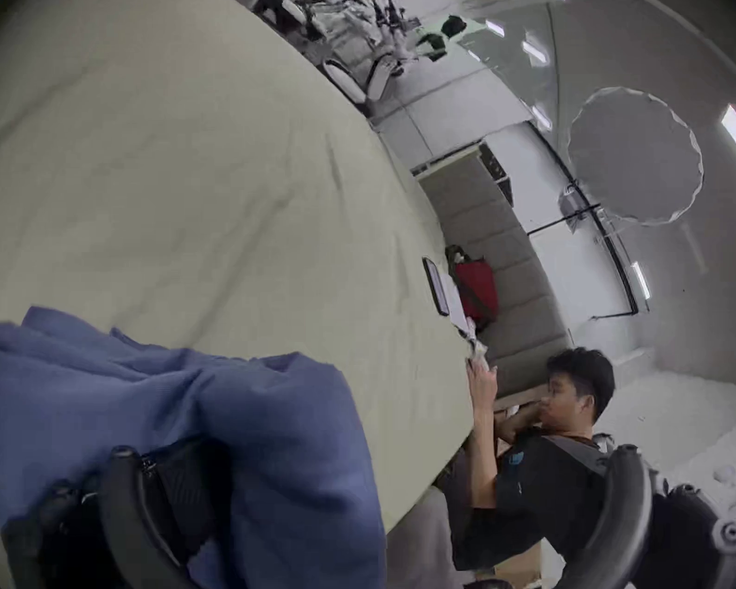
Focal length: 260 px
* **farther from viewpoint pixel 274,205 vs pixel 241,308:** pixel 274,205
* **farther from viewpoint pixel 407,118 vs pixel 267,346:** pixel 407,118
* **farther from viewpoint pixel 456,89 vs pixel 562,117:** pixel 562,117
